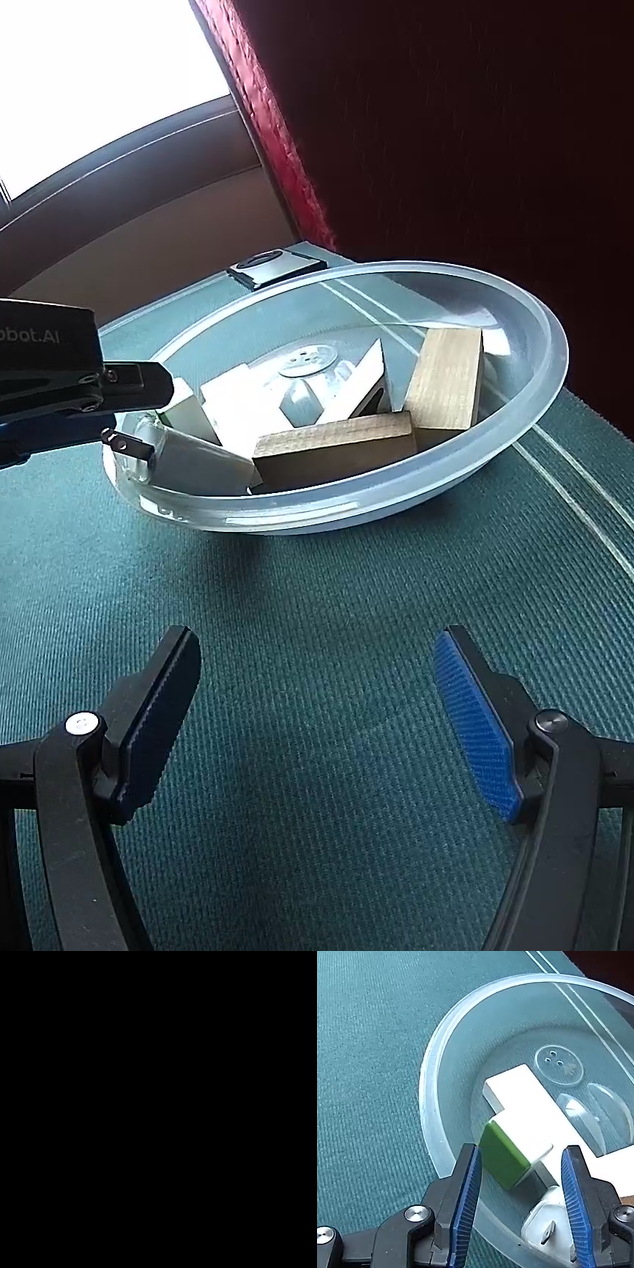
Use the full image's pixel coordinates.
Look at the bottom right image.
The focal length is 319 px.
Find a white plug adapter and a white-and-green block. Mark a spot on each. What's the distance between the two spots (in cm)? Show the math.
White plug adapter: at (549, 1229), depth: about 11.9 cm
White-and-green block: at (513, 1149), depth: about 13.8 cm
Difference across the image: about 3.4 cm
Depth difference = 13.8 - 11.9 = 1.9 cm
Total distance = sqrt(difference across the image^2 + depth difference^2) = sqrt(3.4^2 + 1.9^2) = 3.9 cm
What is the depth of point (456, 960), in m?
0.282
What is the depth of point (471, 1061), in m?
0.203
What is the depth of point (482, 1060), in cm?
21.2
